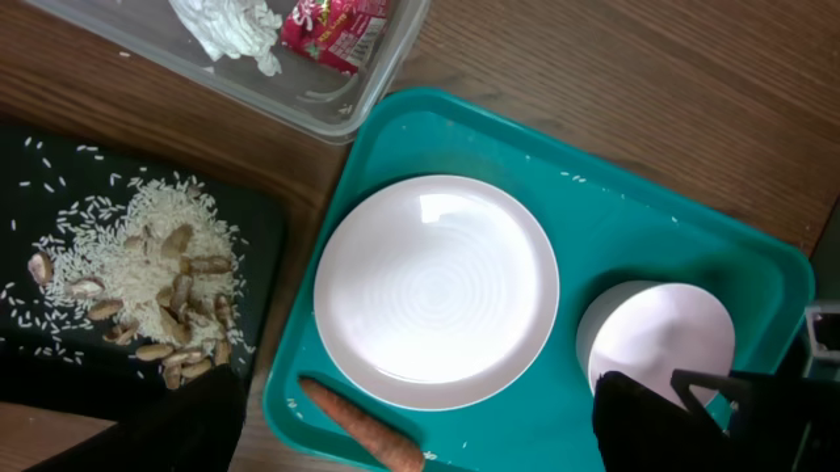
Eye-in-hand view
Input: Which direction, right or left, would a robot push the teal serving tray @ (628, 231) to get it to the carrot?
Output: left
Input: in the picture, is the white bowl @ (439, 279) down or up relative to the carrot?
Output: up
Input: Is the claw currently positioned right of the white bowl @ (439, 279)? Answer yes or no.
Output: no
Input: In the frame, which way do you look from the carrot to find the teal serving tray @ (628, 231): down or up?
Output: up
